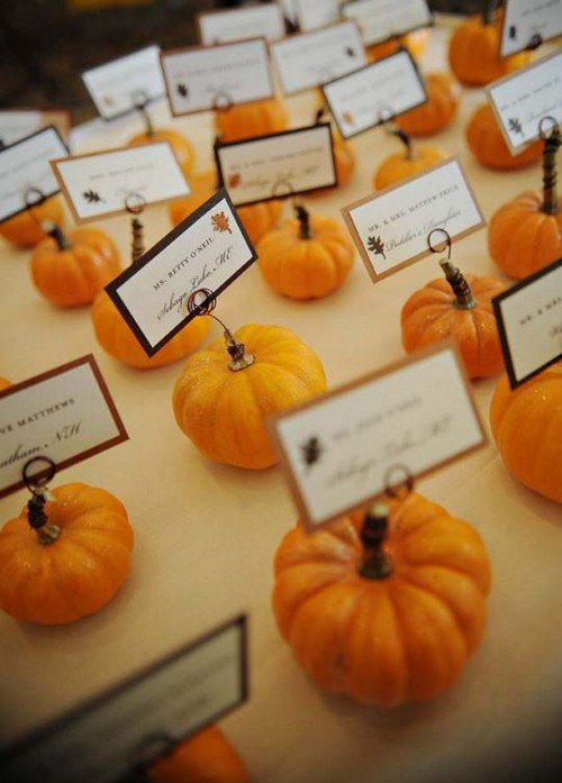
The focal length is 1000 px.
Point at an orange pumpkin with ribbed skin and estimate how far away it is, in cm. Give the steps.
Position in the image: (383, 608)
Edge pixels: (278, 624), (489, 583)
Span in the image = sqrt((489 - 278)^2 + (624 - 583)^2) = 215 px
Actual span: about 7.7 cm
Distance from the camera = focal length * actual span / span in the image = 1000 * 7.7 / 215 = 35.8 cm
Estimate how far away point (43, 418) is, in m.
0.408
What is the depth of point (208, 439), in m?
0.457
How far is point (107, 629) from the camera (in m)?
0.416
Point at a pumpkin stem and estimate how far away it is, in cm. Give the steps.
Position in the image: (375, 544)
Edge pixels: (374, 577), (375, 503)
Span in the image = sqrt((375 - 374)^2 + (577 - 503)^2) = 74 px
Actual span: about 2.6 cm
Distance from the camera = focal length * actual span / span in the image = 1000 * 2.6 / 74 = 35.1 cm
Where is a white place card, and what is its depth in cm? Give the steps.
Position in the image: (375, 433)
Edge pixels: (288, 480), (468, 385)
Span in the image = sqrt((468 - 288)^2 + (480 - 385)^2) = 204 px
Actual span: about 7.2 cm
Distance from the camera = focal length * actual span / span in the image = 1000 * 7.2 / 204 = 35.3 cm
